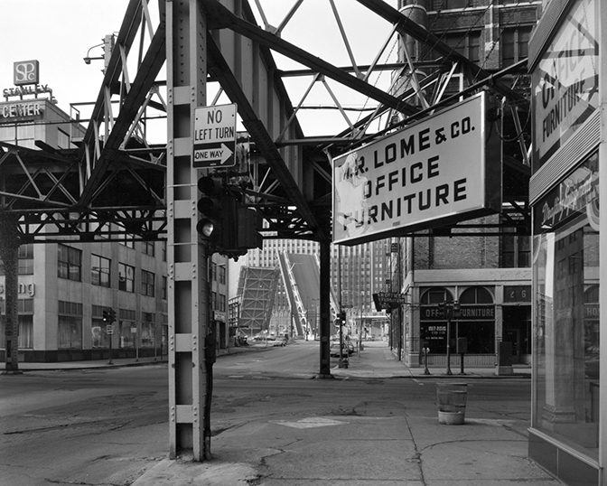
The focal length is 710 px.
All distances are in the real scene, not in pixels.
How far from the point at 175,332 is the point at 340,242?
12.5ft

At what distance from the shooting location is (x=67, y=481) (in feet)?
31.9

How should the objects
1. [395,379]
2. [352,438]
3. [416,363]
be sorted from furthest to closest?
1. [416,363]
2. [395,379]
3. [352,438]

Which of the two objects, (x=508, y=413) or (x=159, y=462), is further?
(x=508, y=413)

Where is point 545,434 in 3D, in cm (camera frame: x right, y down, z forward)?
(315, 249, 923)

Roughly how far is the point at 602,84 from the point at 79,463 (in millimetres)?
8941

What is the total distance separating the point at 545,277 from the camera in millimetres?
9648

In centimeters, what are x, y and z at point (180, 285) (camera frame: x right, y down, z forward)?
(-180, 61, 1036)

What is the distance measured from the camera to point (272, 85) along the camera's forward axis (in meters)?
17.7

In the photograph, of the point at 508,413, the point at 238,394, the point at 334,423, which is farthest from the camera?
the point at 238,394

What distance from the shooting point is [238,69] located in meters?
14.3

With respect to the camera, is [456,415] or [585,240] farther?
[456,415]

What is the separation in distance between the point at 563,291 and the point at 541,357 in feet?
4.07

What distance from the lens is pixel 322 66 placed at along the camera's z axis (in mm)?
13289

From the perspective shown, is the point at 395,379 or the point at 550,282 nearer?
the point at 550,282

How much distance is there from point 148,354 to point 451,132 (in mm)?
54677

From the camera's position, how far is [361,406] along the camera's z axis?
18.6m

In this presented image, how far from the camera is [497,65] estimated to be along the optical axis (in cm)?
4297

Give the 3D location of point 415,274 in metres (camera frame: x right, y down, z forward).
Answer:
(6.35, 1.77, 40.34)

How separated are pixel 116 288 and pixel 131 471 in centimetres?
4754

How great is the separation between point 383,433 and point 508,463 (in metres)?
3.25

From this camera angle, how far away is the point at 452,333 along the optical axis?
132 ft

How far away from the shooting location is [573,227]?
852 centimetres
